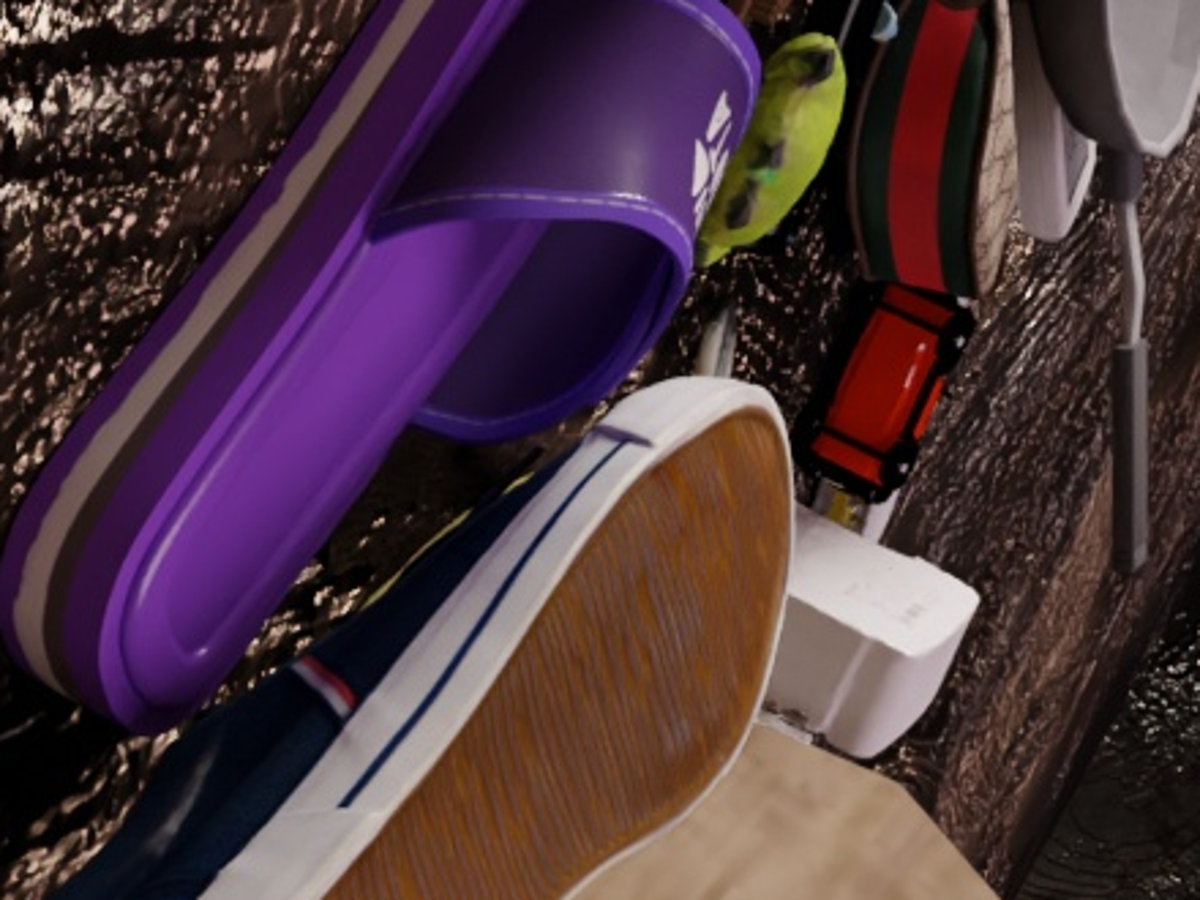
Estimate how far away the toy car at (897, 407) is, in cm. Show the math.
Edges: (925, 292), (839, 490)
True span ≈ 9.3 cm
Apparent span = sqrt((925 - 839)^2 + (490 - 292)^2) = 216 px
Focal length ≈ 2500 px
Depth = focal length * true span / apparent span = 2500 * 9.3 / 216 = 107.6 cm
